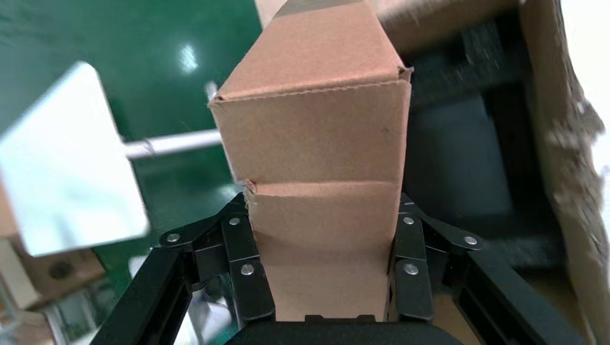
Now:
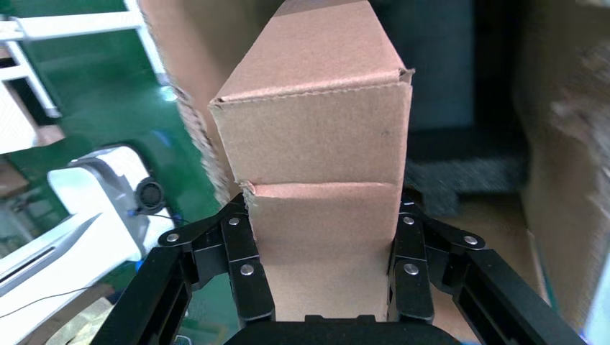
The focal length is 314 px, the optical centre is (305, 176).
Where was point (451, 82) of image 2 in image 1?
[487, 180]
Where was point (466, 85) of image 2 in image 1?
[500, 181]
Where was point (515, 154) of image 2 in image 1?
[548, 233]
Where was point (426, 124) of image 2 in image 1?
[472, 212]
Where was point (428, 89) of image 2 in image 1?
[470, 185]
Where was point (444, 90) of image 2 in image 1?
[482, 185]
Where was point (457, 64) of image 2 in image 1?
[490, 167]
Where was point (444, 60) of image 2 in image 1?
[479, 164]
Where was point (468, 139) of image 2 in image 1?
[509, 223]
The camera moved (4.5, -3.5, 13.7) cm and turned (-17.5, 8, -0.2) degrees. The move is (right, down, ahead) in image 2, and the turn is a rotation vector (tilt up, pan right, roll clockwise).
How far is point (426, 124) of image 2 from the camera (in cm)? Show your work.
In image 1: (472, 212)
Lens distortion: small
With the camera's turn undone = (472, 212) rotated by (17.5, -8, 0.2) degrees = (421, 116)
Shift in y = 116 − 124 = -8 px, too small to triangulate
Depth ≈ 43.3 cm
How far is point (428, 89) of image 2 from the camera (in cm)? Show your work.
In image 1: (470, 185)
Lens distortion: small
With the camera's turn undone = (470, 185) rotated by (17.5, -8, 0.2) degrees = (422, 90)
Shift in x = 422 − 428 = -6 px, too small to triangulate
Depth ≈ 40.8 cm
